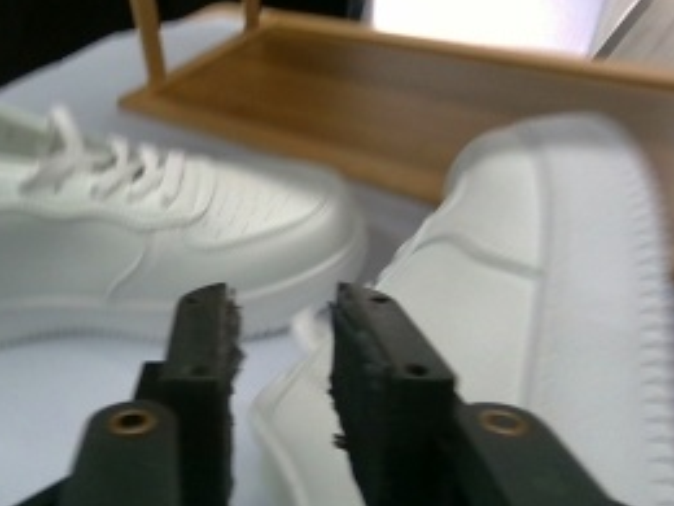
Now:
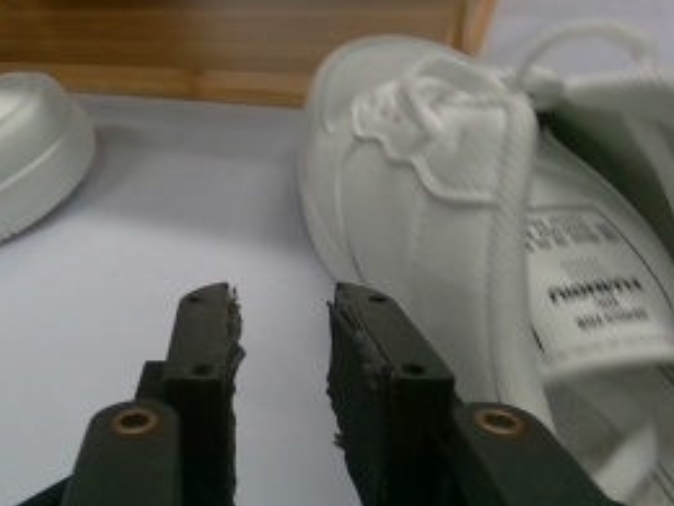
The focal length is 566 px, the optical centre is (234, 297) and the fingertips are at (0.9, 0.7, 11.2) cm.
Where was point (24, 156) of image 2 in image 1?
[307, 262]
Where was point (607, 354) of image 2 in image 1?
out of view
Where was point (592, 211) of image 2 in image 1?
out of view
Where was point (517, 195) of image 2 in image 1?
out of view
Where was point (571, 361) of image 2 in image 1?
out of view
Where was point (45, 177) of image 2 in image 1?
[320, 285]
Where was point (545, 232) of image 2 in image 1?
out of view
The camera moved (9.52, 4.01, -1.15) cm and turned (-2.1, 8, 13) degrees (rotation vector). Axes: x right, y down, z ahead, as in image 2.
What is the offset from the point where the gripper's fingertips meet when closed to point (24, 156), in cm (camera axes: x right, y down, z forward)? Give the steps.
In image 1: (307, 262)
Lens distortion: small
Without the rotation = (307, 262) rotated by (2.1, -8, -13) degrees = (216, 235)
Parallax in x = 216 - 24 = 192 px
Pixels from centre = 216 - 234 = -18 px
Depth = (focal length × move right - pixels from centre × move ahead) / parallax = (566 × 9.52 - (-18) × (-1.15)) / 192 = (5388.32 - 20.7) / 192 = 5367.62 / 192 = 28.0 cm
Right of the camera = (x - centre x) × depth / focal length = (24 - 234) × 28.0 / 566 = -10.4 cm
Down from the camera = (y - centre y) × depth / focal length = (156 - 297) × 28.0 / 566 = -7.0 cm
From the fingertips = (right, down, depth) - fingertips = (-10.4, -7.0, 28.0) - (0.9, 0.7, 11.2) = (-11.3, -7.7, 16.8) cm
Is that point where the fingertips would close? no
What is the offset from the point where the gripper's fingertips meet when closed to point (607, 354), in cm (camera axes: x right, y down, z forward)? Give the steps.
In image 1: out of view, so can't triangulate
Depth by eye ≈ 13.8 cm
Right of the camera = (x - centre x) × depth / focal length = (607 - 234) × 13.8 / 566 = 9.1 cm
Down from the camera = (y - centre y) × depth / focal length = (354 - 297) × 13.8 / 566 = 1.4 cm
From the fingertips = (right, down, depth) - fingertips = (9.1, 1.4, 13.8) - (0.9, 0.7, 11.2) = (8.2, 0.7, 2.6) cm
Is that point where the fingertips would close? no
